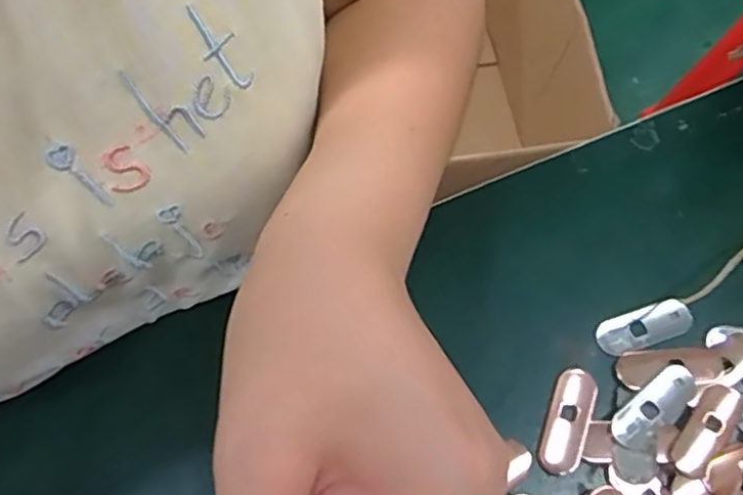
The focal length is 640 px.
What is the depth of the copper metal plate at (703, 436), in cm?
29.7
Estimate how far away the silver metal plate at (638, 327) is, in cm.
32.2
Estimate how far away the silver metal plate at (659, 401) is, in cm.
30.3
